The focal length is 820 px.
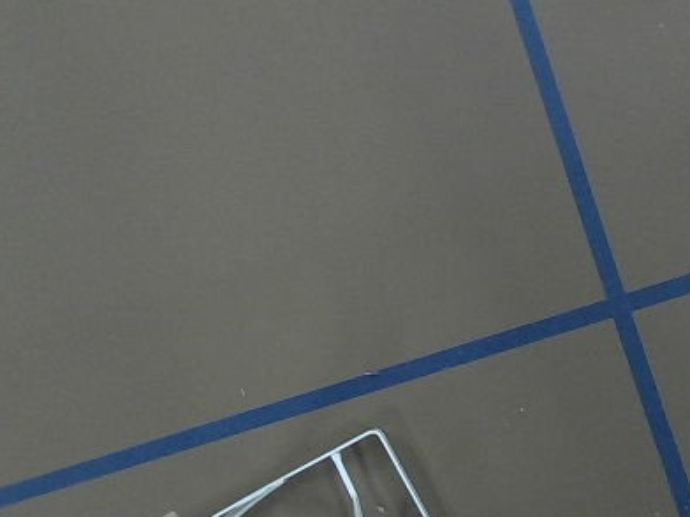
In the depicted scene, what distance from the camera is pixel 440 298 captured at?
431mm

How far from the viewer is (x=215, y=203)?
1.480 feet

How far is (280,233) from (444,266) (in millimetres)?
90

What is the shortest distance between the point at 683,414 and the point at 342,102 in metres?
0.24

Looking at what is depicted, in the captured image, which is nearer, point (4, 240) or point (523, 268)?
point (523, 268)

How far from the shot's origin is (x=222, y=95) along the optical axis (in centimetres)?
45.9

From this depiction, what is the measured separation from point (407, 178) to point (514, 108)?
2.71 inches

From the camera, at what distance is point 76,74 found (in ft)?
1.54

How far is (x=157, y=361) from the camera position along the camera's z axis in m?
0.44

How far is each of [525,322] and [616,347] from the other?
0.162ft

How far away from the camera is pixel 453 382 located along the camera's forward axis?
1.393 feet

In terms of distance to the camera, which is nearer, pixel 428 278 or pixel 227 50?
pixel 428 278

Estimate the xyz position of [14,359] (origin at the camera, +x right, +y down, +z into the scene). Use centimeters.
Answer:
(-17.7, 5.5, 45.1)

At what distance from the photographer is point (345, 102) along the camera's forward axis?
0.45m

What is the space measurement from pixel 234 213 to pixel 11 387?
152 millimetres

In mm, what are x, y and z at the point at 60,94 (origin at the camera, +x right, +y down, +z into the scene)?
(-155, -89, 468)

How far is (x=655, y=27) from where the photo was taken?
0.44m

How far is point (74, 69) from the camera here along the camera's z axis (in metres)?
0.47

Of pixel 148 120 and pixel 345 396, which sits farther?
pixel 148 120

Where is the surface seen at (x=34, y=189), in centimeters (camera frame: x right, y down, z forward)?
(-16.9, -3.7, 46.3)

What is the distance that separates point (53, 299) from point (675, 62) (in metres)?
0.36
